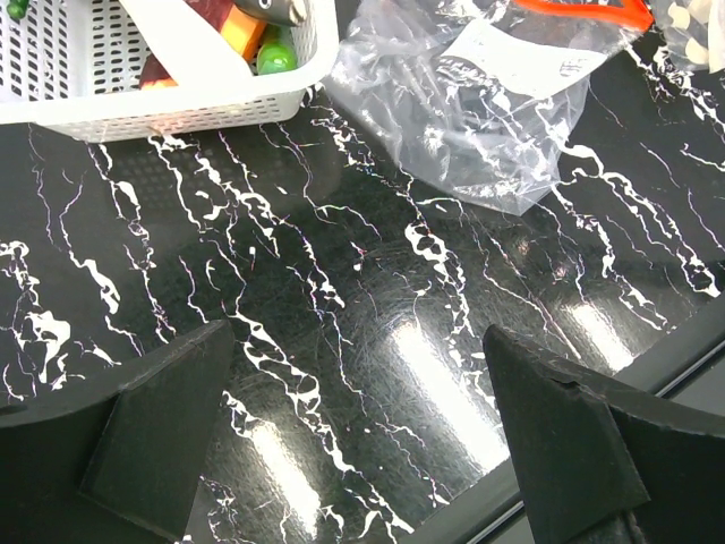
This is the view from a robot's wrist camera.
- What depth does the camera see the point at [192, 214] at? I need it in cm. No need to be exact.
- Looks like 38cm.
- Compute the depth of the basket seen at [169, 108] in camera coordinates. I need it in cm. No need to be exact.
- Close to 29cm.
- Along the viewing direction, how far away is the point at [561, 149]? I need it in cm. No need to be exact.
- Looks like 41cm.
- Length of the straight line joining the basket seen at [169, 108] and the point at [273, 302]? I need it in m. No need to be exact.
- Somewhere around 0.16m.
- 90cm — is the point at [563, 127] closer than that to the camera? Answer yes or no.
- yes
